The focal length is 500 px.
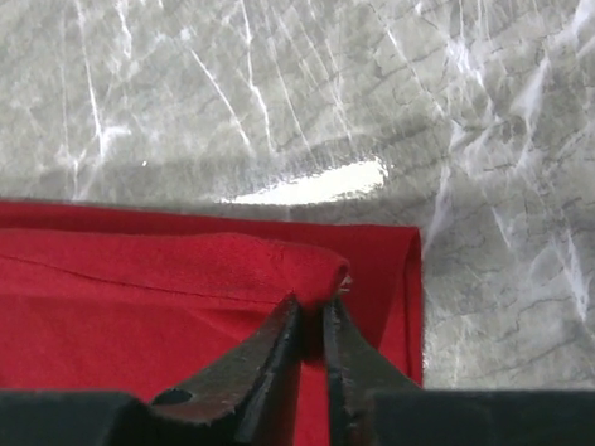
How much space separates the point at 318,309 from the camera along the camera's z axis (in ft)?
0.47

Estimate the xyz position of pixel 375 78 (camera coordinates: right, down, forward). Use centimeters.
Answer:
(2.9, -5.4, 18.5)

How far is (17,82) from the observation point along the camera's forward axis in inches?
10.98

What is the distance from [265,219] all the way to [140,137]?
0.08 metres

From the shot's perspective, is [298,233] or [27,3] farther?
[27,3]

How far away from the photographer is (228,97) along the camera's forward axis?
8.54 inches

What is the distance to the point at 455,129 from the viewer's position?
17.4cm

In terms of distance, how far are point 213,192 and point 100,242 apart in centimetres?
5.8

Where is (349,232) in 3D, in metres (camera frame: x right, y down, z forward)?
(0.020, 0.004, 0.190)

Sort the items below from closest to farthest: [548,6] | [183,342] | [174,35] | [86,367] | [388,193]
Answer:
[548,6] < [388,193] < [174,35] < [183,342] < [86,367]

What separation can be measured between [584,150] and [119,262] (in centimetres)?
19.1

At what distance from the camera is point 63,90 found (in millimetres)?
264

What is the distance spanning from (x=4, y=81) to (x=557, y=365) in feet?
1.01

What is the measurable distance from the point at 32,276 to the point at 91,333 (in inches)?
1.83

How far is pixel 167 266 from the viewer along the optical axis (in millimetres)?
212

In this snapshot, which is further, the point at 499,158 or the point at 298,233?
the point at 298,233

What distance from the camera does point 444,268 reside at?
0.18m

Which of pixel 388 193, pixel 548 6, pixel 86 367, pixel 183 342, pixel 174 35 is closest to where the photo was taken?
pixel 548 6

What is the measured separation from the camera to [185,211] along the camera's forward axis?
0.24m

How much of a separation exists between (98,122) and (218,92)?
75 mm

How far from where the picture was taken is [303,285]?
154 mm

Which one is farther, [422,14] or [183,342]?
[183,342]

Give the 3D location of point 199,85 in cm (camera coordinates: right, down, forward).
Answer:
(-4.3, -6.0, 22.3)
